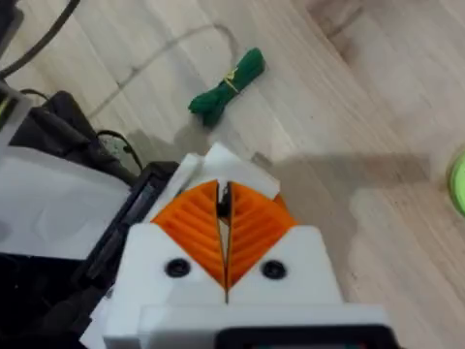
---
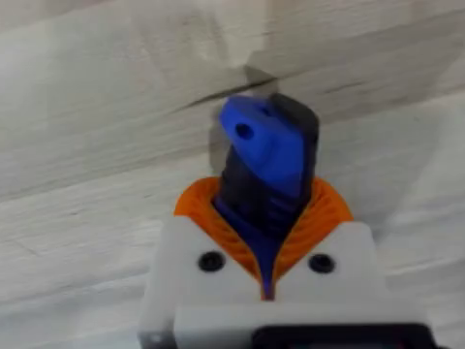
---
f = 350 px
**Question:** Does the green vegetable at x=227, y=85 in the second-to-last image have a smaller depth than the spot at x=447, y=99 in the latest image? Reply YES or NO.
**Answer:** NO

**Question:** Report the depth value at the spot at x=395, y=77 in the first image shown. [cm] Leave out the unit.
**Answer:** 37.6

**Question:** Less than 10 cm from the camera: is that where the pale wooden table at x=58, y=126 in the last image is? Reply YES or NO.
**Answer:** NO

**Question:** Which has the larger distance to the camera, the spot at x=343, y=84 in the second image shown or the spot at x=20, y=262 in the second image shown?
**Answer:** spot at x=20, y=262 in the second image shown

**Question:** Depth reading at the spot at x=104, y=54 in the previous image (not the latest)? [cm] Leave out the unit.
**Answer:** 43.2

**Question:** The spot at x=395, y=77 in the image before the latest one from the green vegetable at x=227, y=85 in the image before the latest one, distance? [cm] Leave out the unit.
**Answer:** 17.5

